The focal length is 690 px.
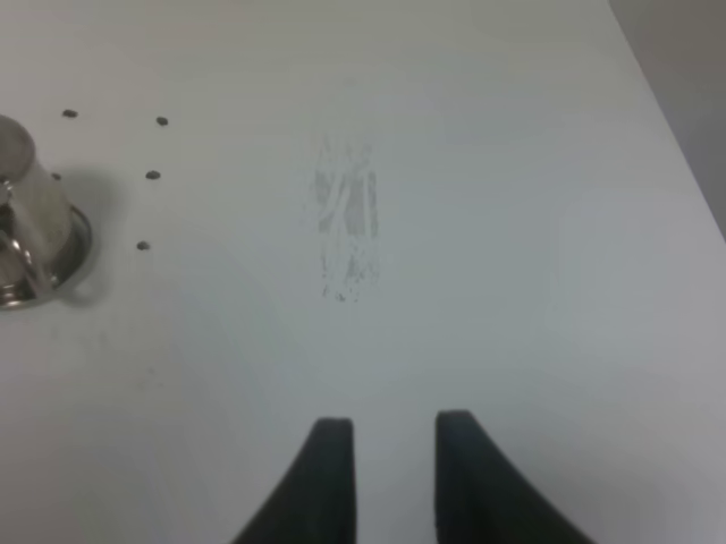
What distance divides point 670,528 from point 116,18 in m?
0.587

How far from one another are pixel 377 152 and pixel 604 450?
0.268m

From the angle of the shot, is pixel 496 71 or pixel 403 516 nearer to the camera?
pixel 403 516

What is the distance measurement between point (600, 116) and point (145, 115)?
0.362m

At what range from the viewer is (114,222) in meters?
0.480

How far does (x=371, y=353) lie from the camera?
423mm

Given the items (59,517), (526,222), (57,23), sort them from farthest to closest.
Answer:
(57,23)
(526,222)
(59,517)

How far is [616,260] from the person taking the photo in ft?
1.549

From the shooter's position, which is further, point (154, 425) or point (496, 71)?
point (496, 71)

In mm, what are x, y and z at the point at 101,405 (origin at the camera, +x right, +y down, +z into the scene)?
(-151, 75, 398)

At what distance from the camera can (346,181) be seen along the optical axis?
510 mm

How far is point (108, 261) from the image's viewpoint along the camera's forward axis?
460 millimetres

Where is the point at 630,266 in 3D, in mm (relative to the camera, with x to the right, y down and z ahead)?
(178, -4, 468)

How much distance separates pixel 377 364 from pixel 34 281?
212mm

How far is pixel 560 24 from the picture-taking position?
63.6 centimetres

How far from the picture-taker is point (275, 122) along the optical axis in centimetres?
54.7

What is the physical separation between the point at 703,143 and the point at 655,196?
78mm

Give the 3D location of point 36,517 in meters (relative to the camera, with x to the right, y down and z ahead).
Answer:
(-0.169, 0.126, 0.359)

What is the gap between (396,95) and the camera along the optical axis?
1.873 feet

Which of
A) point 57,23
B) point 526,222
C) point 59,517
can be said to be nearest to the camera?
point 59,517

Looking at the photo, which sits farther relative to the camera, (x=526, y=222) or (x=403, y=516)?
(x=526, y=222)

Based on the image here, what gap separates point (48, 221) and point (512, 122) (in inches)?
13.68

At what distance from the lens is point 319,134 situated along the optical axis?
1.773 feet
